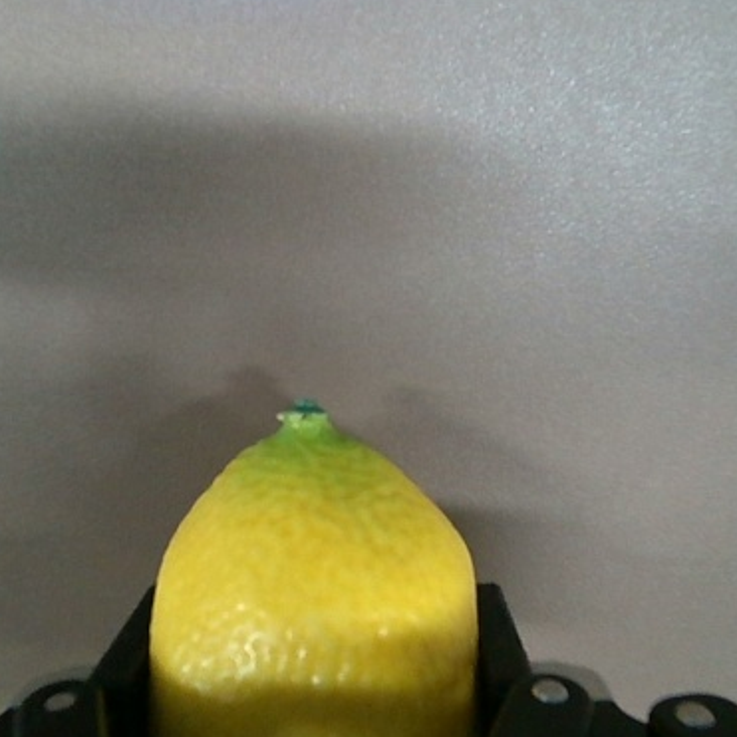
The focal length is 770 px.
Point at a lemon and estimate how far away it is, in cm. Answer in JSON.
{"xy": [316, 608], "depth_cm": 11.5}
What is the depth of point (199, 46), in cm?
14.8
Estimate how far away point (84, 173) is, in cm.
15.3
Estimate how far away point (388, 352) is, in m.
0.161
